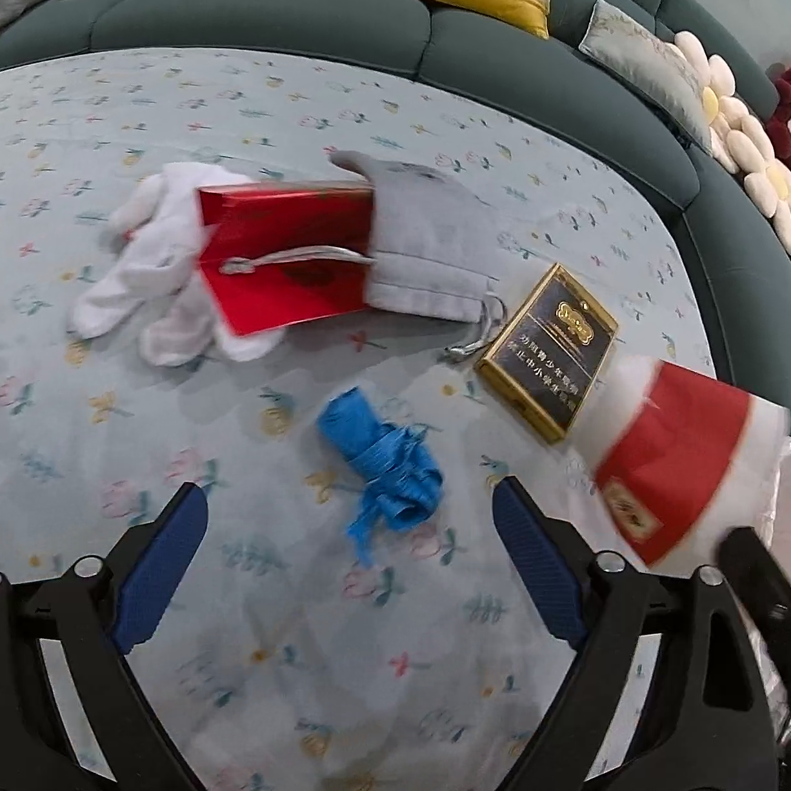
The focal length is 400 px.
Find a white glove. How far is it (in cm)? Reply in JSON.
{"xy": [146, 282], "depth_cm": 14.6}
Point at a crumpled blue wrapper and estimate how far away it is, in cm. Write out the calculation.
Position in the image: (385, 462)
Opposite edges: (342, 392), (406, 531)
Span in the image = sqrt((406 - 342)**2 + (531 - 392)**2) = 153 px
Physical span ~ 5.7 cm
Distance = focal length * physical span / span in the image = 400 * 5.7 / 153 = 14.9 cm
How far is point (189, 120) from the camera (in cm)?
22.0
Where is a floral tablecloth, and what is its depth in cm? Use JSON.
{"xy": [23, 404], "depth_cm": 13.2}
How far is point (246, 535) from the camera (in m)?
0.13
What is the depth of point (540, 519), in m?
0.09
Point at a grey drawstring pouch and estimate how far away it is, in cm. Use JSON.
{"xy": [430, 250], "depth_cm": 15.2}
